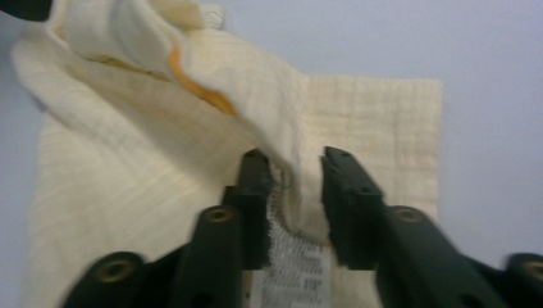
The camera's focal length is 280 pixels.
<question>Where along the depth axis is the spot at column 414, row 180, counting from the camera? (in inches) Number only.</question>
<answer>4.8</answer>
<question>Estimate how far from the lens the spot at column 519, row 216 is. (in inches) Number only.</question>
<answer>5.2</answer>
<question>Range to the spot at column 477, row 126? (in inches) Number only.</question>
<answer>6.0</answer>
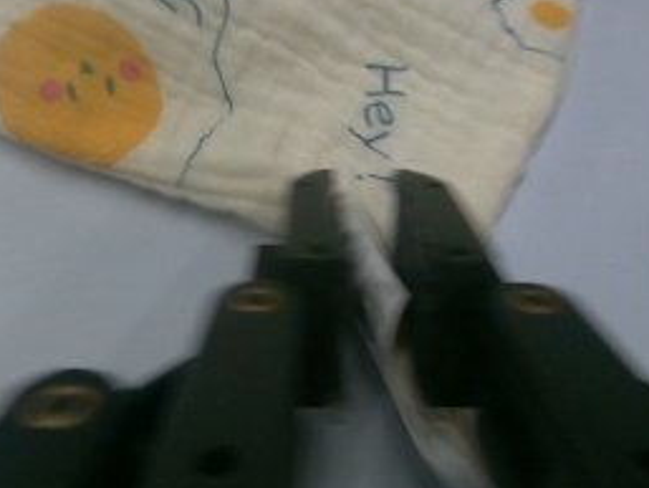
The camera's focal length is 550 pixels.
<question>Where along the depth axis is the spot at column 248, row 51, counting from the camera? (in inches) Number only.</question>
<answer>4.2</answer>
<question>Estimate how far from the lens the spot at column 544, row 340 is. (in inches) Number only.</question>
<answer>2.6</answer>
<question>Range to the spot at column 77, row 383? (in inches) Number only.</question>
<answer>2.5</answer>
